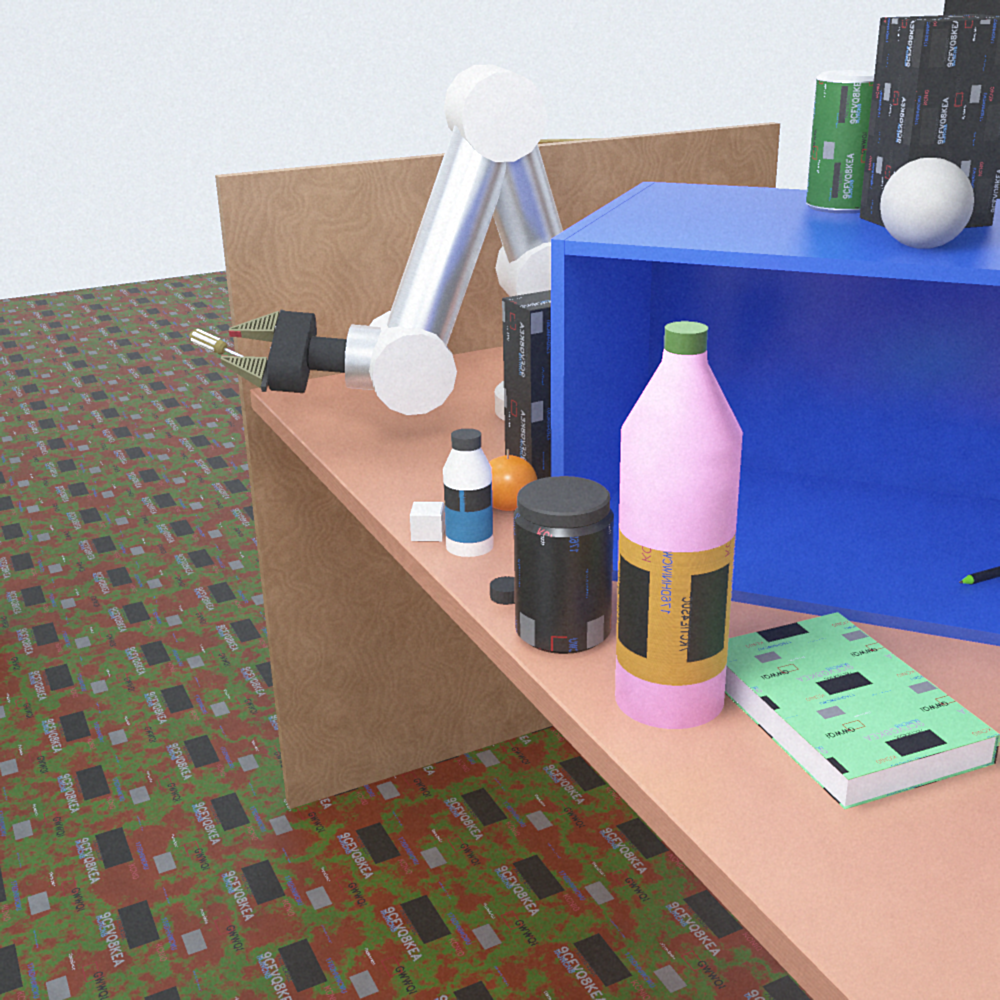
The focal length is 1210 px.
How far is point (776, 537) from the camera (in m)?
1.221
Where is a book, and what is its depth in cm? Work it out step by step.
Pixel: (852, 710)
Edges: (741, 635), (934, 781)
Span in pixels = √((934 − 741)² + (781 − 635)²) = 242 px
True span ≈ 20.0 cm
Distance from the camera = focal length × true span ÷ span in pixels = 1210 × 20.0 ÷ 242 = 100.0 cm
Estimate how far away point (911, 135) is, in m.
1.017
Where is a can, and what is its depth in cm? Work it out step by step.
Pixel: (839, 140)
Edges: (831, 212), (845, 70)
Span in pixels = √((845 − 831)² + (212 − 70)²) = 143 px
True span ≈ 12.4 cm
Distance from the camera = focal length × true span ÷ span in pixels = 1210 × 12.4 ÷ 143 = 104.9 cm
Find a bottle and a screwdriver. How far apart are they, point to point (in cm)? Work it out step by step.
Bottle: pixel (677, 540), depth ≈ 87.9 cm
Screwdriver: pixel (210, 342), depth ≈ 145.6 cm
Gap in the image plane ≈ 52.5 cm
Depth gap = 145.6 − 87.9 = 57.7 cm
Straight-line distance = √(gap in the image plane² + depth gap²) = √(52.5² + 57.7²) = 78.0 cm
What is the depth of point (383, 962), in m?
1.697
